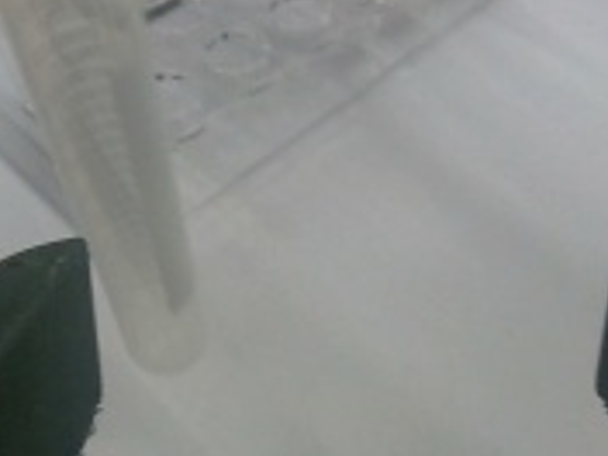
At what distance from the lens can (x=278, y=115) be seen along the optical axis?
0.229 metres

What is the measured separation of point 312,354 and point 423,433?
34 mm

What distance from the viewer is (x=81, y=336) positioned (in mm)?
94

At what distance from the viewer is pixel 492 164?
0.736 feet

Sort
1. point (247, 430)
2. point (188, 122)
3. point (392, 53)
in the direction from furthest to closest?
point (392, 53) > point (188, 122) > point (247, 430)

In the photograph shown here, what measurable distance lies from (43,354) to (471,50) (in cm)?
20.5

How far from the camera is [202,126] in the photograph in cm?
19.9

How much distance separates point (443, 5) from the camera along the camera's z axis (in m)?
0.266

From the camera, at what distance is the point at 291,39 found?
0.213 metres

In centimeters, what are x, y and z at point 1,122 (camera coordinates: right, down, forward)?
(-9.6, -3.3, 24.1)

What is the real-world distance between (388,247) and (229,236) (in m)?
0.044

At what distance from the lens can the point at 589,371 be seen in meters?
0.182

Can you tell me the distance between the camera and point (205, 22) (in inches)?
7.07

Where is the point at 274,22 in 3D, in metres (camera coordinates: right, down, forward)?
(-0.008, -0.053, 0.202)

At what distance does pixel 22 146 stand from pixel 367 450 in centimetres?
14.2

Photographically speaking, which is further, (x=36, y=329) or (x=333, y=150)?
(x=333, y=150)

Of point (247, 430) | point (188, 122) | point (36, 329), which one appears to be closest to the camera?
point (36, 329)

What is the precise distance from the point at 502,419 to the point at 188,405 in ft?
0.246

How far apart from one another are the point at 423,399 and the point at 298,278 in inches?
1.84

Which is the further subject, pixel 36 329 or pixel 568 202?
pixel 568 202

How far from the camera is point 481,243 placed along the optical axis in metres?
0.206

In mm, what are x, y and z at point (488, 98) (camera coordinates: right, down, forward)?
(58, -40, 241)

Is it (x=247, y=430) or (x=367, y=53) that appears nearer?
(x=247, y=430)
